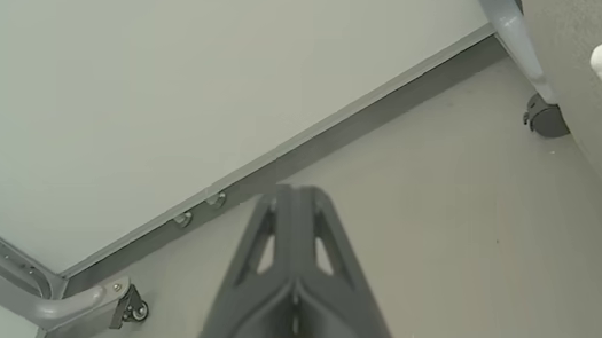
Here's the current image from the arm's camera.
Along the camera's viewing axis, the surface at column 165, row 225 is 1155 millimeters out.
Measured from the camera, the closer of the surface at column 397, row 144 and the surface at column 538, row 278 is the surface at column 538, row 278.
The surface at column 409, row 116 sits 915 millimeters from the camera.
